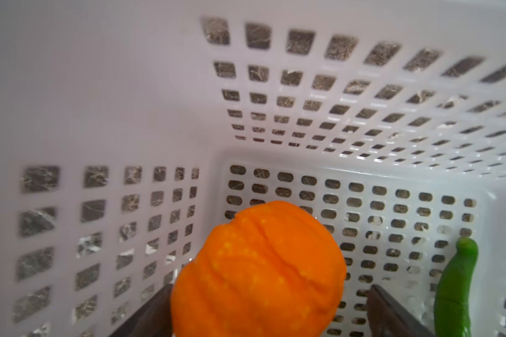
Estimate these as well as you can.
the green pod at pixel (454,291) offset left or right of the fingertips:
Right: 11.8 cm.
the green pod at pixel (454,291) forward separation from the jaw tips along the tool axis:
2.5 cm.
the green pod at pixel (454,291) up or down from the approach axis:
Down.
